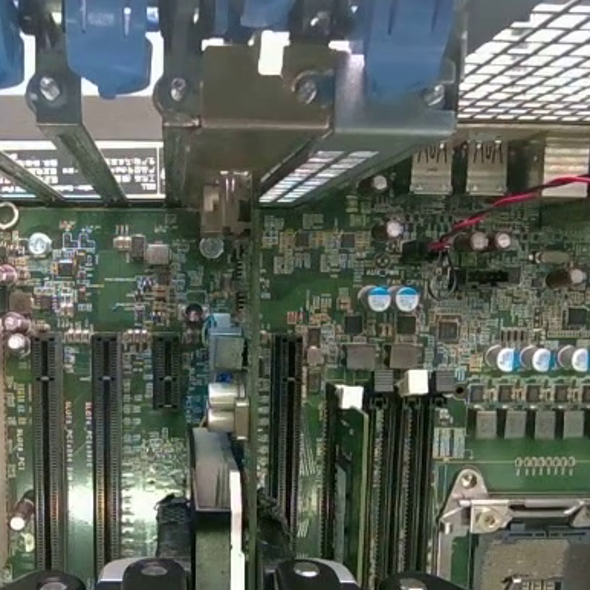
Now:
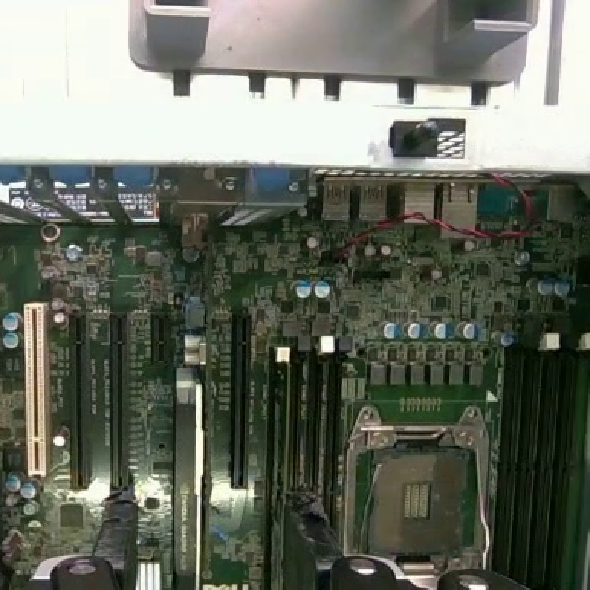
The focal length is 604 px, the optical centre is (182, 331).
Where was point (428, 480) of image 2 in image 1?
[556, 576]
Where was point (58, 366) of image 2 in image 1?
[18, 410]
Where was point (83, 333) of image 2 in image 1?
[52, 364]
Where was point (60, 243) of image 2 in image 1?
[19, 231]
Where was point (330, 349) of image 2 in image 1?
[423, 388]
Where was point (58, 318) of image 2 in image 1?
[15, 342]
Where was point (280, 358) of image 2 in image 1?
[348, 402]
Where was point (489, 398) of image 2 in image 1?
out of view
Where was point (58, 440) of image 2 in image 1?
[16, 522]
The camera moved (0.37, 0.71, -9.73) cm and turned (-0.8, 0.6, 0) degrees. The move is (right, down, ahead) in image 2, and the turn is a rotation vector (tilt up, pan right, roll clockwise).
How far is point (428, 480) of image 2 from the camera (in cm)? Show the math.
Match in image 1: (556, 576)
Lens distortion: too large to triangulate
Estimated depth: about 31.6 cm
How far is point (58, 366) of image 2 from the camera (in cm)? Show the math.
Match in image 1: (18, 410)
Lens distortion: small
Corrected for the turn = (18, 410) rotated by (0.8, -0.6, 0) degrees = (11, 402)
Parallax in x = 11 - 58 = -47 px
Pixels from centre = 11 - 182 = -171 px
Depth = (focal length * move right - pixels from centre * move ahead) / parallax = (604 * 0.37 - (-171) * (-9.73)) / (-47) = (223.48 - 1663.83) / (-47) = -1440.35 / (-47) = 30.6 cm
